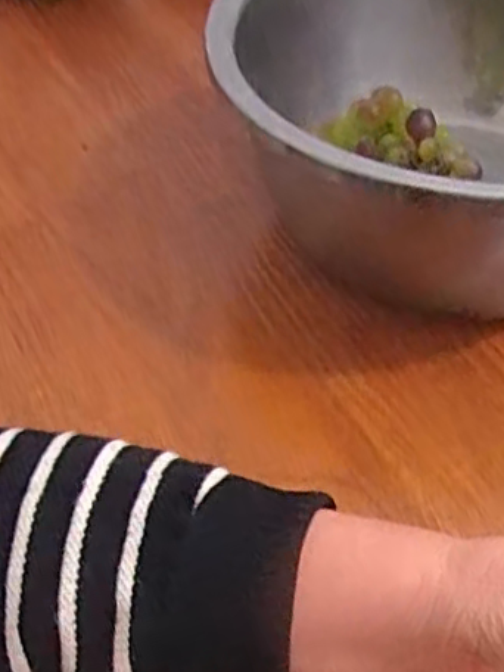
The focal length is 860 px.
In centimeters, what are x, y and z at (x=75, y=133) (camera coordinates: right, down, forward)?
(-11.6, -13.0, 61.0)

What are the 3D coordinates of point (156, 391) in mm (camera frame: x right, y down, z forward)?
(-49, 30, 450)

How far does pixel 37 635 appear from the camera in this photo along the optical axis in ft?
1.01

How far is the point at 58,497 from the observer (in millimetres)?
308

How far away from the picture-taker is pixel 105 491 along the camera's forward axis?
30.5 centimetres

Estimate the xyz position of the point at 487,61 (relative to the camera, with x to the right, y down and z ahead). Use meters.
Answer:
(0.140, -0.160, 0.535)

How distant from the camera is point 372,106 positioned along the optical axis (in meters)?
0.48

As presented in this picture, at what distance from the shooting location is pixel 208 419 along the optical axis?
0.44 metres

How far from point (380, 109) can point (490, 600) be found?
0.29 meters

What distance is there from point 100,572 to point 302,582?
6.9 centimetres

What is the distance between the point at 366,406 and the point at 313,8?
0.24 metres

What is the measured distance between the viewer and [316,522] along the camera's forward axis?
11.54 inches

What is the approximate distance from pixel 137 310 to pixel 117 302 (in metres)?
0.01

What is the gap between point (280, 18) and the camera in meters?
0.51

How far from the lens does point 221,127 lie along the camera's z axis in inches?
23.45

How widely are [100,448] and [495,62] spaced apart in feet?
1.16

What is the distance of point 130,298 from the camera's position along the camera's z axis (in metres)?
0.49
